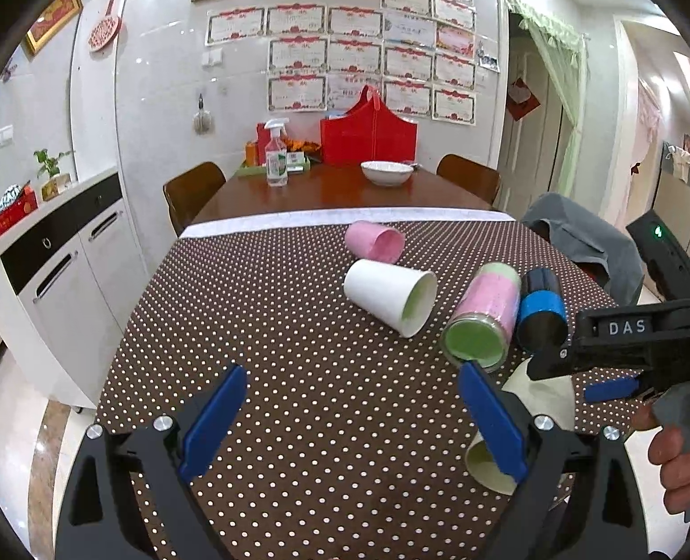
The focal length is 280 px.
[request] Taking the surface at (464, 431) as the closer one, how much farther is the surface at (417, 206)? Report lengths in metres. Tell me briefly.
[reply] About 0.464 meters.
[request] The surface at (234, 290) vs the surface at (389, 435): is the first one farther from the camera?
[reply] yes
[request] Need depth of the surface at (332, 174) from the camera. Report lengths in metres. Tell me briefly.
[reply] Roughly 0.936 meters from the viewpoint.
